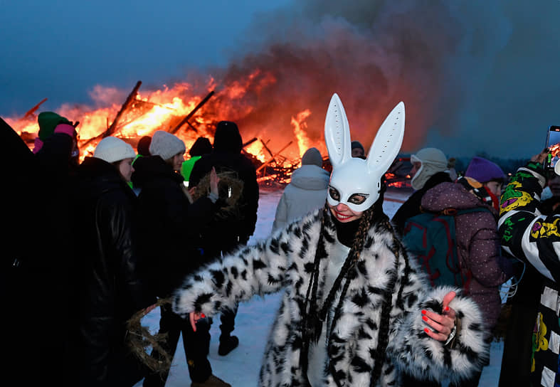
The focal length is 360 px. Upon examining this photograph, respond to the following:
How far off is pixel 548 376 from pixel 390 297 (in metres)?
0.81

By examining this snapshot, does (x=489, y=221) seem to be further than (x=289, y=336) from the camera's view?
Yes

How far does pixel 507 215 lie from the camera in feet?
5.65

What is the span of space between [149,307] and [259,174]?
15.2m

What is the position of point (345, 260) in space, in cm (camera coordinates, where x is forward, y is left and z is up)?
(194, -35, -36)

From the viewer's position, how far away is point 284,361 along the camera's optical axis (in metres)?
1.92

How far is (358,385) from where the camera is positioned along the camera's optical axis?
5.72 feet

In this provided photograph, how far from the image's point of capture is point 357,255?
6.12 ft

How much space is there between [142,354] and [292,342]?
1.19m

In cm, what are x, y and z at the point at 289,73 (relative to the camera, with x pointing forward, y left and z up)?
(2047, -56, 673)

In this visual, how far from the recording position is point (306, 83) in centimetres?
2059

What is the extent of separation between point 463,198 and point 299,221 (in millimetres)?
1377

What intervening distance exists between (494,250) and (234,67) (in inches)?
759

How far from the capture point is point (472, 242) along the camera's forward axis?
8.74ft

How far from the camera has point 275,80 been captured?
66.3 ft

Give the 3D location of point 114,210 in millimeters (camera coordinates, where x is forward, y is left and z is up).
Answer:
(2295, 1039, -110)

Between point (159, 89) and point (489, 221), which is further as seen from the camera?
point (159, 89)

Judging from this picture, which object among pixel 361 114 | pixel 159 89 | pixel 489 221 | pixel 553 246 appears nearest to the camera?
pixel 553 246

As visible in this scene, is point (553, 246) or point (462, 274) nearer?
point (553, 246)

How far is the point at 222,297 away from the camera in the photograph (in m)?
1.94

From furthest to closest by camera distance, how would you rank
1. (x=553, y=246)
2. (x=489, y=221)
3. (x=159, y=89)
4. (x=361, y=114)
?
(x=361, y=114) → (x=159, y=89) → (x=489, y=221) → (x=553, y=246)

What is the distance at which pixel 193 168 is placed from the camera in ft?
13.4

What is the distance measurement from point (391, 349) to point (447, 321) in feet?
1.20
